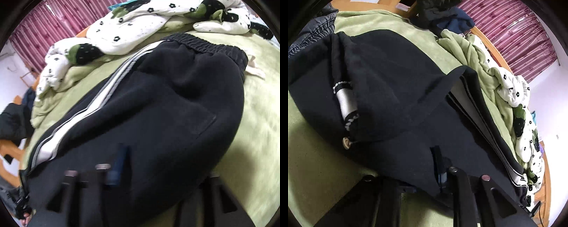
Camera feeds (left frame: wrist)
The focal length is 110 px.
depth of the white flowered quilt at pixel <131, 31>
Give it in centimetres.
Around 28.1 centimetres.
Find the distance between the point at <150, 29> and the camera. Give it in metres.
The camera is 0.282 metres from the point at <150, 29>.
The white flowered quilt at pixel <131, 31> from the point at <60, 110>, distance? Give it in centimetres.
They're about 40.6 centimetres apart.
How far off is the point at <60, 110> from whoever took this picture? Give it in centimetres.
That's 34.8 centimetres.
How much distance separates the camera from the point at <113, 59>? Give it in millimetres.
Depth: 379 millimetres.
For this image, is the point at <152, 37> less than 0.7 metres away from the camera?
yes
